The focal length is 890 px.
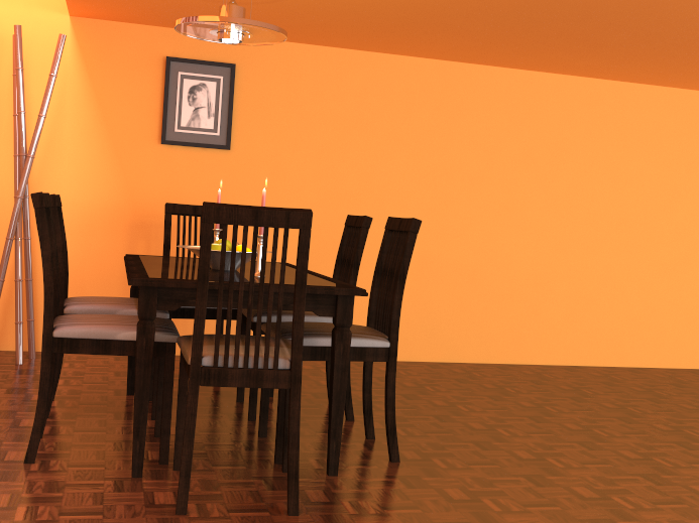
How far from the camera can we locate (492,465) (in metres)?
2.98

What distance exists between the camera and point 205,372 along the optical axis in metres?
2.31

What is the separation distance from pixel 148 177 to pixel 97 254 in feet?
1.56

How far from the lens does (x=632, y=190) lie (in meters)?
5.38

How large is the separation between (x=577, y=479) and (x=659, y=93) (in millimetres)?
3246

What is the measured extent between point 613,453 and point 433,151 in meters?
2.29

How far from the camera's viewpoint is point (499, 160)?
5153 millimetres

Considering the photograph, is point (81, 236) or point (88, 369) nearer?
point (88, 369)

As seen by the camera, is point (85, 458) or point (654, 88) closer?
point (85, 458)

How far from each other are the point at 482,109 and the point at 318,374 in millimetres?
1820

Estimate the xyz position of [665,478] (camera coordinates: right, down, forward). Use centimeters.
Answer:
(104, 72, 296)

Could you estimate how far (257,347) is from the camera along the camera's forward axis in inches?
92.1

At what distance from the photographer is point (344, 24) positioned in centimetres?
428

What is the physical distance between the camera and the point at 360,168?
495cm

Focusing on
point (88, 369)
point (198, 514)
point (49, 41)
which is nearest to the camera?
point (198, 514)

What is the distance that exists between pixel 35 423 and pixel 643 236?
3.93 metres

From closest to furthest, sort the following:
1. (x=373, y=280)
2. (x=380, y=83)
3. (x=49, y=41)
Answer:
(x=373, y=280), (x=49, y=41), (x=380, y=83)

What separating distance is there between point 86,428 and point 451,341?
2.54 meters

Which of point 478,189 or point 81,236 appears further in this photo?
point 478,189

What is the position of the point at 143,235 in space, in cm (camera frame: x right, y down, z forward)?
(-107, -14, 467)

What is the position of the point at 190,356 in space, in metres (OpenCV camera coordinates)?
(-0.42, 0.25, 2.35)

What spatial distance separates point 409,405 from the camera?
386 centimetres

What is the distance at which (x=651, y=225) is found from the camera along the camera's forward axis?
17.8 ft
